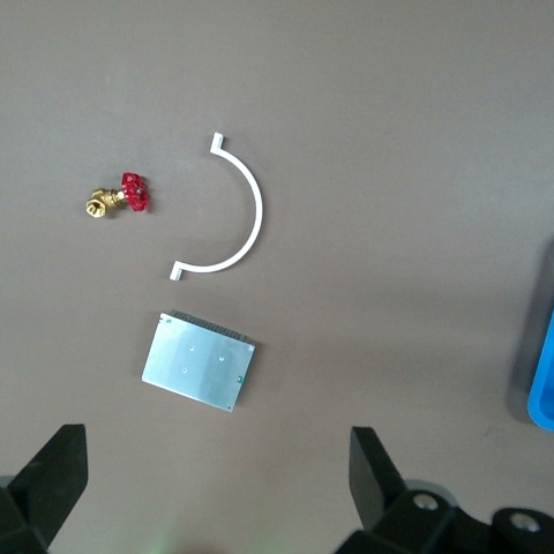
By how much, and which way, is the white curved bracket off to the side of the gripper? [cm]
7.9 centimeters to the left

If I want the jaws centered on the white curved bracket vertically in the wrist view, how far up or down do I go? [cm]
4.5 centimeters up

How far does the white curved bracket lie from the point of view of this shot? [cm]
59.3 centimeters

